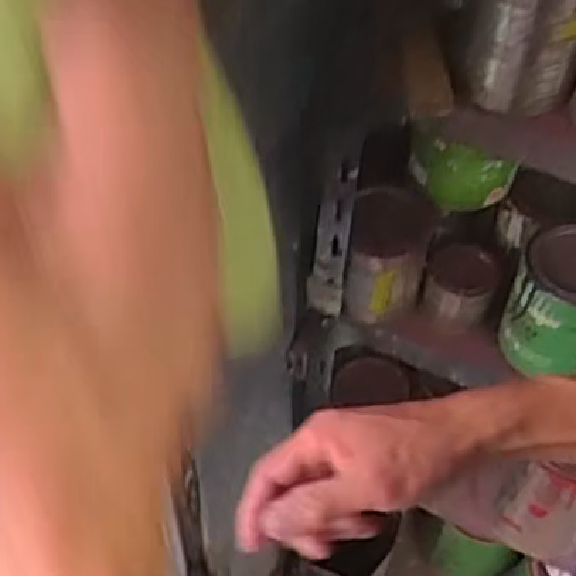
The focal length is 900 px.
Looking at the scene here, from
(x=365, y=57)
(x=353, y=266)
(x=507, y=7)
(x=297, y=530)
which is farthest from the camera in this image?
(x=353, y=266)

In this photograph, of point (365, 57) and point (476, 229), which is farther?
point (476, 229)

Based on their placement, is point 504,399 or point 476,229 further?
point 476,229

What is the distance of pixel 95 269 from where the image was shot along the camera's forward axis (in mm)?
153

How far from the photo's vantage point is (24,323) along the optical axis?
0.498ft

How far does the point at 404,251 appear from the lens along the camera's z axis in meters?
0.918

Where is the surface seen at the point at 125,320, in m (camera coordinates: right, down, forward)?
(-0.029, 0.006, 0.157)

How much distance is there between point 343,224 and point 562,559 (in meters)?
0.578

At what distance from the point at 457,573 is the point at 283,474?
118.6cm

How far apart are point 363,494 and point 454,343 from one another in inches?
19.98

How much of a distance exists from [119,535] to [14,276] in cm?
5.7

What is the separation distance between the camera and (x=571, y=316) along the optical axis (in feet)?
2.889

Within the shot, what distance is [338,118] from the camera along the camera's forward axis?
843 millimetres

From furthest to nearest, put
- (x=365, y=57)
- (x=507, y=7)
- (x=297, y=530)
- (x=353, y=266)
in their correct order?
1. (x=353, y=266)
2. (x=365, y=57)
3. (x=507, y=7)
4. (x=297, y=530)

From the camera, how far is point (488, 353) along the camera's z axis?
1007 millimetres

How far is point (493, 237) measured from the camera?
1026 millimetres

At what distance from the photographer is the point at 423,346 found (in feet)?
3.271

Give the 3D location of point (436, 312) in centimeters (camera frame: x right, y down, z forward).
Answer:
(16.0, 2.7, 98.5)

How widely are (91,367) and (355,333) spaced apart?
0.862 metres

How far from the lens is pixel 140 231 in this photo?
15.5cm

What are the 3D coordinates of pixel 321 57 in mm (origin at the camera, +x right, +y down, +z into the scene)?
(28, -197, 788)

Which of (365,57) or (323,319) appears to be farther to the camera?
(323,319)
